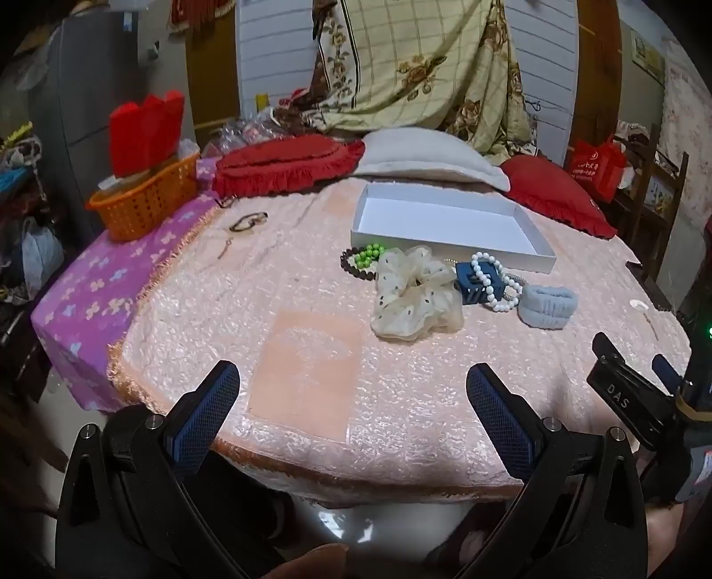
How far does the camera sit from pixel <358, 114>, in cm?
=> 96.9
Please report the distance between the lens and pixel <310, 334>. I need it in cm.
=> 28.8
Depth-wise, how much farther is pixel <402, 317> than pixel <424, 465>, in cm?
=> 8.9
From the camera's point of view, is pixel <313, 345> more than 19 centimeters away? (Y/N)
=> Y.
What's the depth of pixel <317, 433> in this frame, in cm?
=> 20.7
